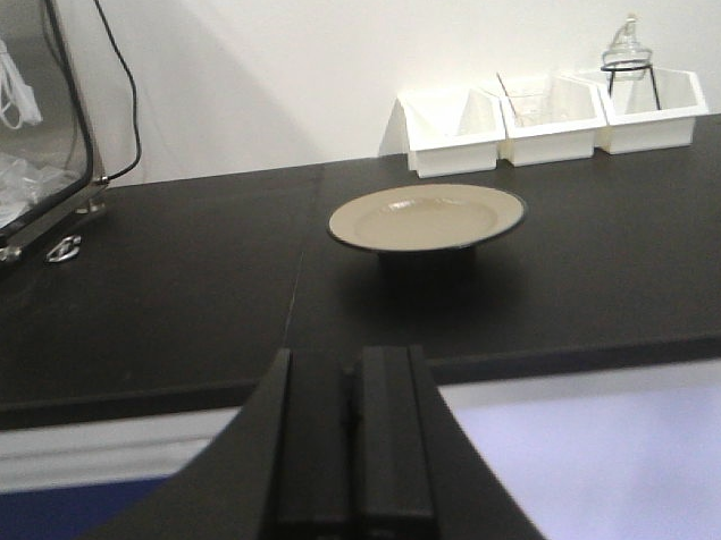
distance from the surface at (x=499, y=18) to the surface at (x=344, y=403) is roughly 1102mm
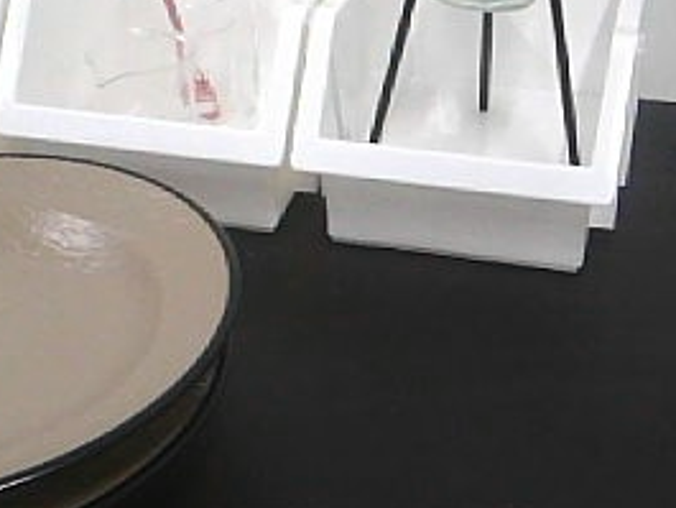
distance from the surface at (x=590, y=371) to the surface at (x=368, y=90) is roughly 203mm
